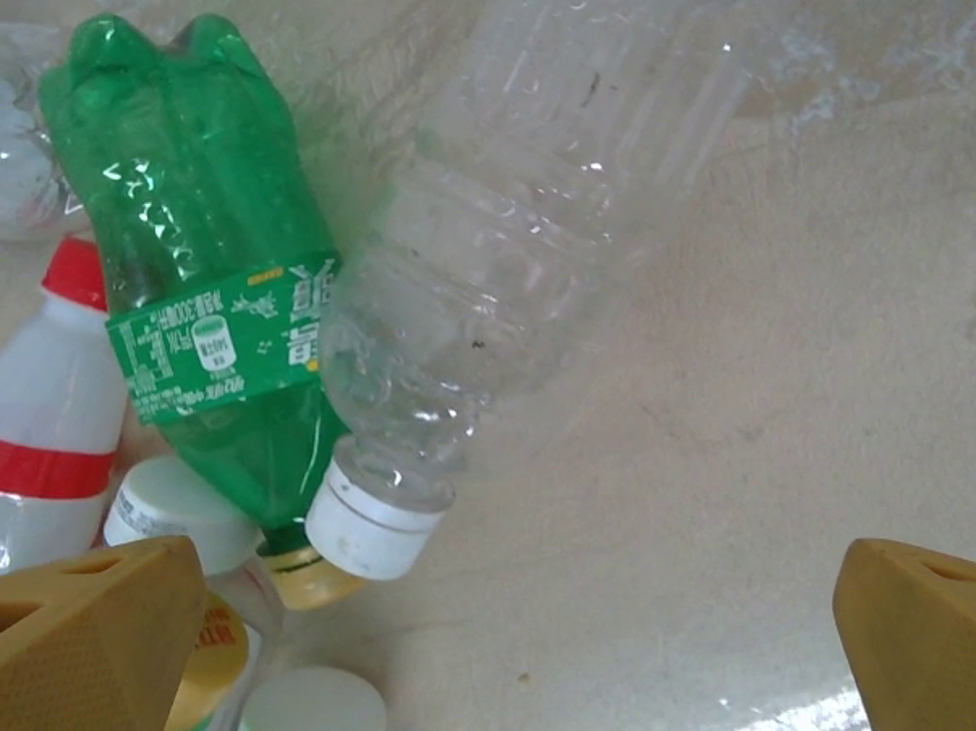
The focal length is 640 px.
Input: Would the green bottle @ (173, 136) be right of centre in a horizontally flipped copy of this image?
Output: yes
Input: Which direction, left or right, would a camera pan that heads toward the red-and-white bottle @ (62, 387)?
Output: left
Input: Sorting the image centre and the green bottle @ (173, 136) by x ascending, which comes first, the centre or the object?
Output: the object
